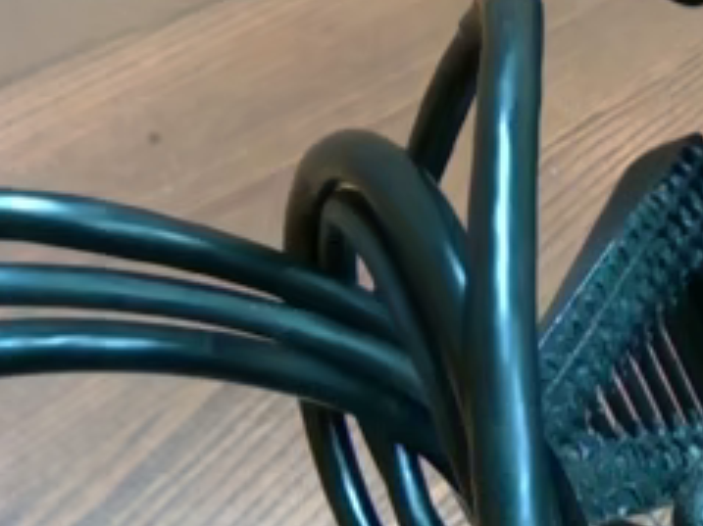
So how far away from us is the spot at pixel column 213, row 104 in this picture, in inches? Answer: approx. 25.1 inches
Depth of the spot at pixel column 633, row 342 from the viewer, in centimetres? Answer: approx. 15.2 centimetres
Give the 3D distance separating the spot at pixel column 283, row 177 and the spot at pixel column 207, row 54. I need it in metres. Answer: approx. 0.130 metres
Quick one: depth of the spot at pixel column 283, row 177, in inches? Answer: approx. 23.3 inches
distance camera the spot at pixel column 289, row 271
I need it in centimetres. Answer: approx. 10.1 centimetres
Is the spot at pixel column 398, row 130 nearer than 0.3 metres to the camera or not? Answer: no
